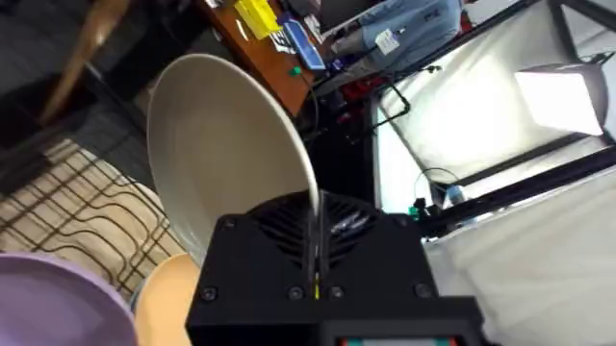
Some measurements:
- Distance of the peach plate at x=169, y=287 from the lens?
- Depth: 0.48 metres.
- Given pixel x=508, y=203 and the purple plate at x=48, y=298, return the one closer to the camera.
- The purple plate at x=48, y=298 is closest.
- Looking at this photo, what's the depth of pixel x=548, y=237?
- 1.26 metres from the camera.
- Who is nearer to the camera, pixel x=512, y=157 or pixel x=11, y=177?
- That would be pixel x=11, y=177.
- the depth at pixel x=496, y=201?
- Close to 1.25 metres.
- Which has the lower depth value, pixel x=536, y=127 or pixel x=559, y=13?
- Pixel x=559, y=13 is the nearer one.
